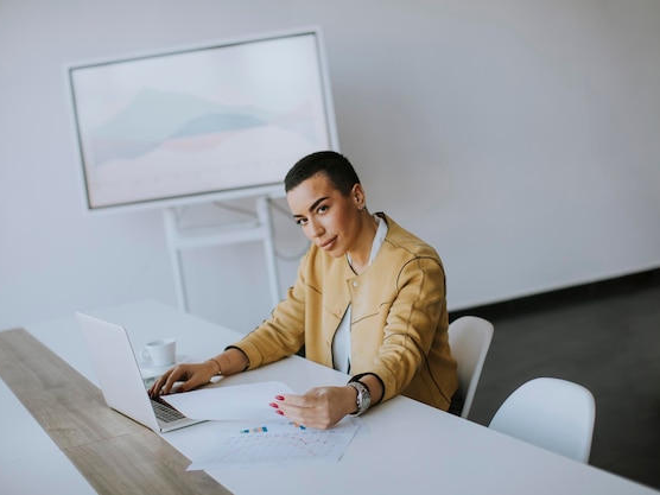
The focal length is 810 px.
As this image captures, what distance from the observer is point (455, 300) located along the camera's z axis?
514cm

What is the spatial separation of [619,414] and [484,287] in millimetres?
1994

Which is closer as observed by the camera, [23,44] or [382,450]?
[382,450]

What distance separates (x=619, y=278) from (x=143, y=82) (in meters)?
3.41

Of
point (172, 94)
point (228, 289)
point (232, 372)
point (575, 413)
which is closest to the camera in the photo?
point (575, 413)

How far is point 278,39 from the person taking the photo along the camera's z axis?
3.95 meters

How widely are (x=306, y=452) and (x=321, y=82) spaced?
280cm

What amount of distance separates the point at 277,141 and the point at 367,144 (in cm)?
99

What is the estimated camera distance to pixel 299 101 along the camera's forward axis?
4007 mm

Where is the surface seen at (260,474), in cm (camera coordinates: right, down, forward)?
(-12, 38, 137)

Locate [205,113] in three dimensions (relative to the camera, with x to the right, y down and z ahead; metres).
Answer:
(-0.61, -0.66, 3.98)

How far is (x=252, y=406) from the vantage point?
1652 mm

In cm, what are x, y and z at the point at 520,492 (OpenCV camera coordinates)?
(28, 36, 120)

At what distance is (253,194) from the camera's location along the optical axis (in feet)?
13.2

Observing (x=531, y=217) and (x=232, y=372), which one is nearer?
(x=232, y=372)

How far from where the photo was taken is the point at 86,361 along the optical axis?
232 centimetres

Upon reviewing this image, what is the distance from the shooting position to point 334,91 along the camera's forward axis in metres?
4.76

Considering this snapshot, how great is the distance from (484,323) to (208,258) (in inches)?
115

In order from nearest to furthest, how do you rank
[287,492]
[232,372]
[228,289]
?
[287,492], [232,372], [228,289]

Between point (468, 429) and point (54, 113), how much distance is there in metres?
3.59

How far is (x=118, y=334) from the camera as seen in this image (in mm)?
1637

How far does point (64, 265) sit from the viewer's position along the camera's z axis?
453 cm

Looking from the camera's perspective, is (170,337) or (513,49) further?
(513,49)
